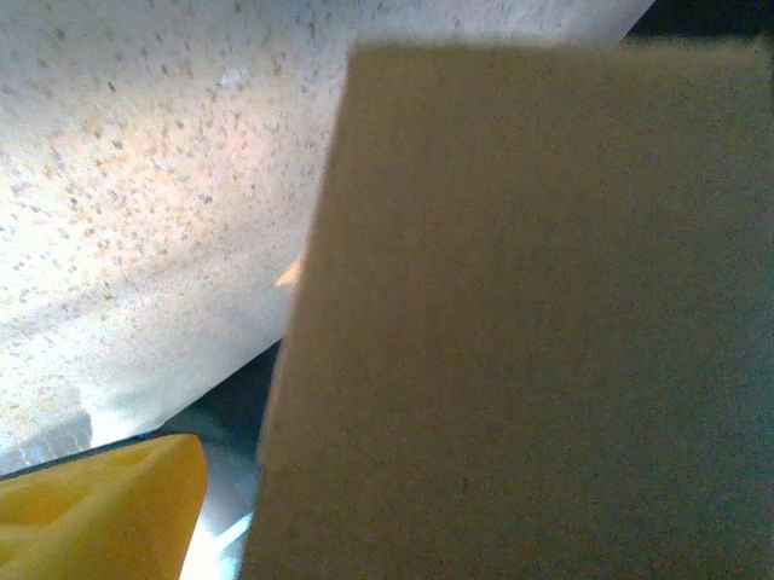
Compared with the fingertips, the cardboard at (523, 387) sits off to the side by 1.4cm to the right.
